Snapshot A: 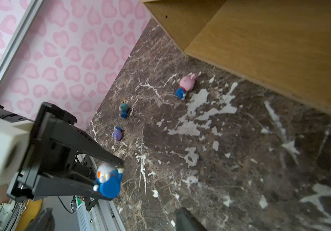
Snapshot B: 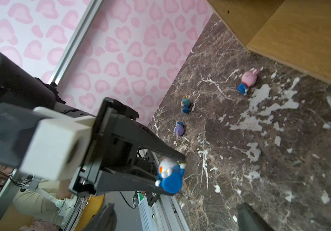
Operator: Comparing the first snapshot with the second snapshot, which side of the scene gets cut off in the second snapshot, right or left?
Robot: Right
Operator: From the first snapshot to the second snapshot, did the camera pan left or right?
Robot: Left
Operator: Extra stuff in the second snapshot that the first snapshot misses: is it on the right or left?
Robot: Left
